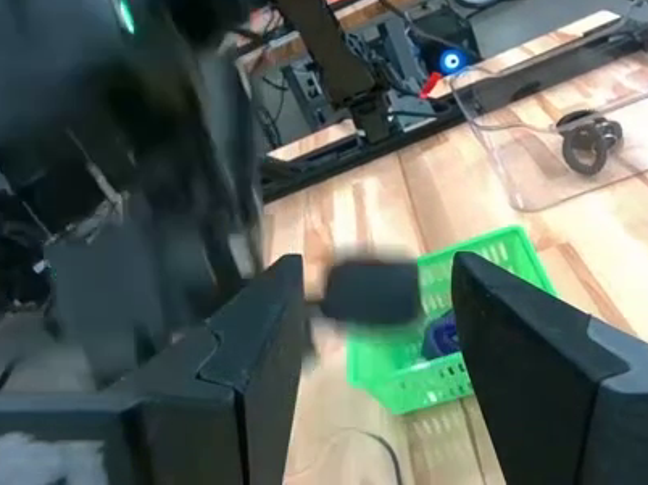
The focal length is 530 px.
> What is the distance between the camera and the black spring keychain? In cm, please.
Its depth is about 46.6 centimeters.
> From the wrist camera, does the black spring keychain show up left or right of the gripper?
Right, I think.
